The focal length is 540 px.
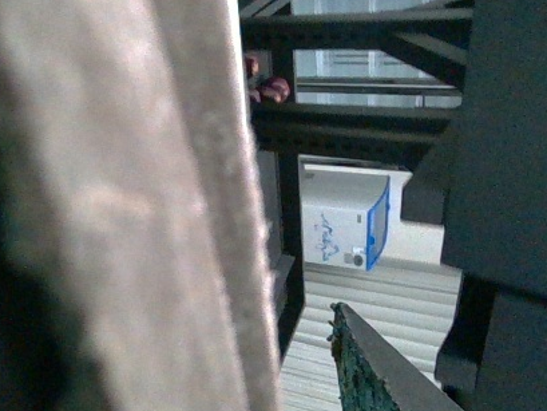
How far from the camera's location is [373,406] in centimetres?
8.0

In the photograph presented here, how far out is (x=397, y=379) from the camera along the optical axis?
0.256 ft

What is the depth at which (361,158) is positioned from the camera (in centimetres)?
84.0

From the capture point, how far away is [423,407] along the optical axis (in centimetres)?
7.3
